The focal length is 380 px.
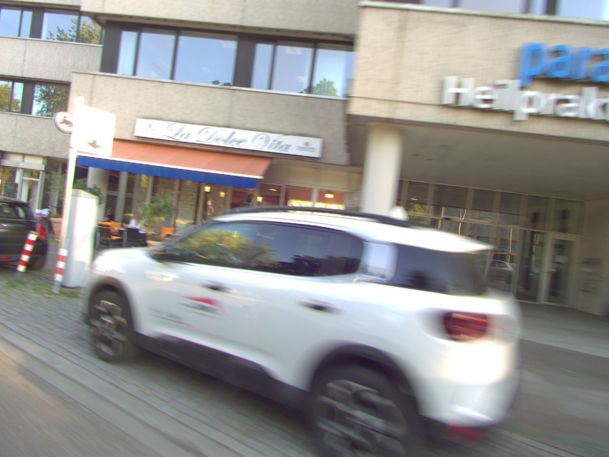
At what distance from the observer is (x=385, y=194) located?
23.9ft

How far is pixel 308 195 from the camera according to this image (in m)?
14.8

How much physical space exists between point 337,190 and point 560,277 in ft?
27.3

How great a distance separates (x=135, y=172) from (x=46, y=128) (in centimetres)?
1314

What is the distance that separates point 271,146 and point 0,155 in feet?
59.2

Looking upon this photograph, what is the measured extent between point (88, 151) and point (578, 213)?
14119mm

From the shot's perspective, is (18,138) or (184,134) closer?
(184,134)

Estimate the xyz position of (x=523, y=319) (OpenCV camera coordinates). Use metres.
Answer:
(5.13, 2.05, 8.54)

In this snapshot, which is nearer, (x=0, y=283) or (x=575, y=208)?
(x=0, y=283)

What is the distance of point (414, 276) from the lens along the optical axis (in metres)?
2.58

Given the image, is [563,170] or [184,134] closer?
[563,170]

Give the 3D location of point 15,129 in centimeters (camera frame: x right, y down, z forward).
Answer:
(-1539, -506, 2095)

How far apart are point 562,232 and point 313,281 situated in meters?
13.7

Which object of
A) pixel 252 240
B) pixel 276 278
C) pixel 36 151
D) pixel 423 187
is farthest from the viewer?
pixel 36 151

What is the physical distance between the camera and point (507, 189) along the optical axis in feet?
38.7

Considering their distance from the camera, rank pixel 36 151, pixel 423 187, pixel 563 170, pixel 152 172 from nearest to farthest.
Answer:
pixel 563 170 → pixel 152 172 → pixel 423 187 → pixel 36 151

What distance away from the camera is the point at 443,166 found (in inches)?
389

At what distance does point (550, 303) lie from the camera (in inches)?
470

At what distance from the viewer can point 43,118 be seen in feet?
68.1

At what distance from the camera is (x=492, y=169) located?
9481mm

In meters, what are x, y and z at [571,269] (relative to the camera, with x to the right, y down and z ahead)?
(8.76, 1.28, 11.90)

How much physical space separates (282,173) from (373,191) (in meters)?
6.38

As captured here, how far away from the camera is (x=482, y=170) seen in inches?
380
